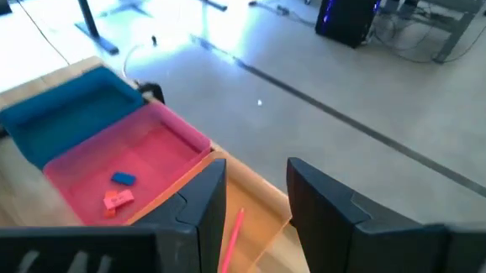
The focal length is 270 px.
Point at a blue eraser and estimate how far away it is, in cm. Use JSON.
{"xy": [124, 179], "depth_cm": 54.2}
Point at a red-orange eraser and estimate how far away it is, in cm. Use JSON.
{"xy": [117, 197], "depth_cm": 50.8}
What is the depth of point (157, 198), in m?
0.46
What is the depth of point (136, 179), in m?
0.55
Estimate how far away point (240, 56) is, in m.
2.58
